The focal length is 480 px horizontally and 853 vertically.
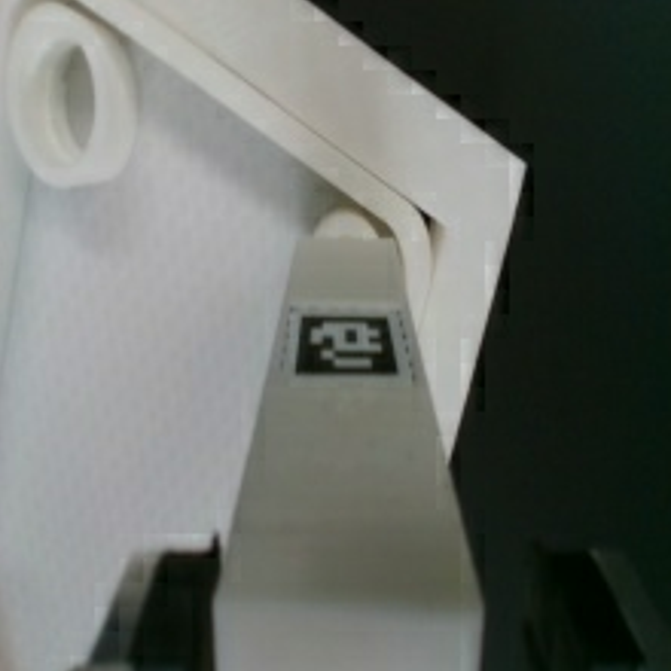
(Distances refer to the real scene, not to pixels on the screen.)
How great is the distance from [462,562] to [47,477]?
0.659 ft

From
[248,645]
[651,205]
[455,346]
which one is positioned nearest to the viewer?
[248,645]

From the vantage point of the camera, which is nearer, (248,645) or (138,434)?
(248,645)

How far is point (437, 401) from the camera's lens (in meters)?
0.168

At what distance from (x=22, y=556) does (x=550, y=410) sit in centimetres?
22.7

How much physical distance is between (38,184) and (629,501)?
25.2 centimetres

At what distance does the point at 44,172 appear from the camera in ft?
0.563

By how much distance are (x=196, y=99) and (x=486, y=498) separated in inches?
5.84

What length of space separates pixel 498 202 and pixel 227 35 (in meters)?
0.095

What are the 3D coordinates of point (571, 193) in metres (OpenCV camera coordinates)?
(0.092, -0.031, 0.186)

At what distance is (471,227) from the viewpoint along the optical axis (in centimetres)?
16.1

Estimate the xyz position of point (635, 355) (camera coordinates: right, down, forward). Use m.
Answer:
(0.121, 0.004, 0.193)

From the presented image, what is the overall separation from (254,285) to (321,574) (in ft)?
0.457

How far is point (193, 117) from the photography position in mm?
188

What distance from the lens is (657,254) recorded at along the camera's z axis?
0.188 meters

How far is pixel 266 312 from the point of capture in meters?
0.196

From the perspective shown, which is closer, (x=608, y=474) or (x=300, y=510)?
(x=300, y=510)

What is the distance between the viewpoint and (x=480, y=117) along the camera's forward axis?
0.184 m

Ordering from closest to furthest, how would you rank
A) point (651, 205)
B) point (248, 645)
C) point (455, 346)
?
point (248, 645)
point (455, 346)
point (651, 205)

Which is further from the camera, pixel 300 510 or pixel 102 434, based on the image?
pixel 102 434

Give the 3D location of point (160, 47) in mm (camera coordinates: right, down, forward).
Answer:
(-58, -53, 160)

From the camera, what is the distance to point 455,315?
164 millimetres

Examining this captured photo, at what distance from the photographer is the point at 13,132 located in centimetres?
17.1
